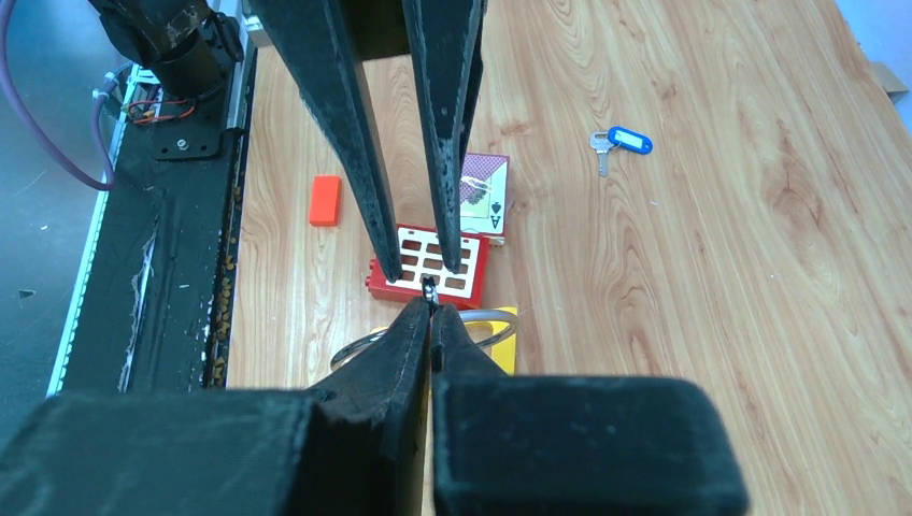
Prompt: Is the small orange block @ (x=325, y=201) to the left or right of the gripper in the image?
[1] right
[2] left
Response: 2

Prompt: Relative to the gripper, is the black base rail @ (x=161, y=270) on the right or the left in this photo?
[1] left
[2] right
Response: 1

Prompt: From the camera's perspective, does the hand sit right or left of the blue-headed key @ (x=617, y=141)?
[1] left
[2] right
Response: 1

Prompt: For horizontal alignment with the stationary gripper, must the playing card @ (x=482, y=194) be moved to the left?
[1] No
[2] Yes
Response: 2

